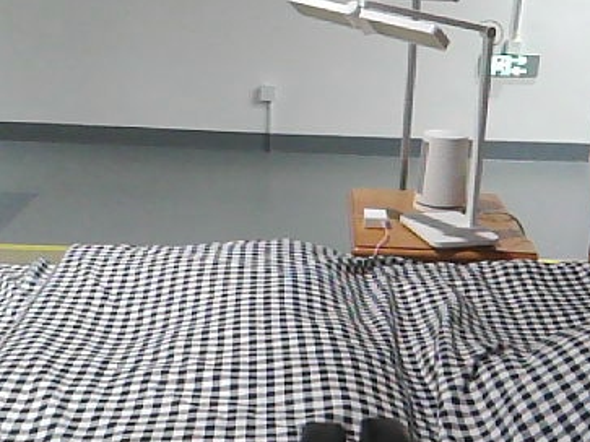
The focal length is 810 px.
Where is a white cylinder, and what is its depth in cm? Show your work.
Pixel: (444, 166)
Opposite edges: (440, 209), (447, 132)
Span in the image = √((447 − 440)² + (209 − 132)²) = 77 px
True span ≈ 18.2 cm
Distance from the camera = focal length × true span / span in the image = 810 × 18.2 / 77 = 191.5 cm
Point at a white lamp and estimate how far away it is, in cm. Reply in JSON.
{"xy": [392, 21], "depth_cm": 143.9}
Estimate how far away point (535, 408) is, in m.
0.874
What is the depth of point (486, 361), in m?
1.043
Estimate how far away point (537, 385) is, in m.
0.904
